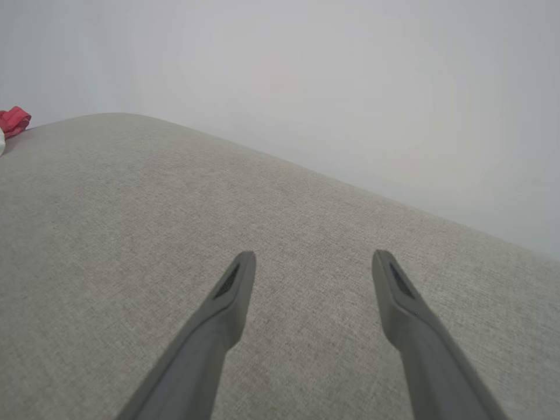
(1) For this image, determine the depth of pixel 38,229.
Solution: roughly 24.4 centimeters
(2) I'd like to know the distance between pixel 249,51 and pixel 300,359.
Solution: roughly 43.8 centimeters
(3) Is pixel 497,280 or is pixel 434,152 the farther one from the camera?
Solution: pixel 434,152
